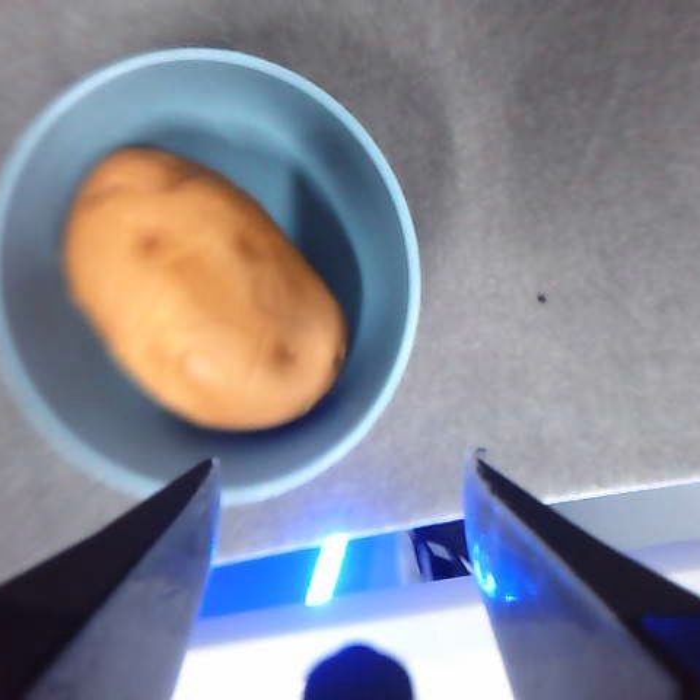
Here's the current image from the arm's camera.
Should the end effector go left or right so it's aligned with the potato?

Easy: left.

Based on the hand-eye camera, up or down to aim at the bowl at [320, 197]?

Head up to aim at the bowl.

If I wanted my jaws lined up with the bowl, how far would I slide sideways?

Estimate: 1.0 centimeters to the left.

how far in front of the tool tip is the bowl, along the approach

Approx. 10.7 centimeters.

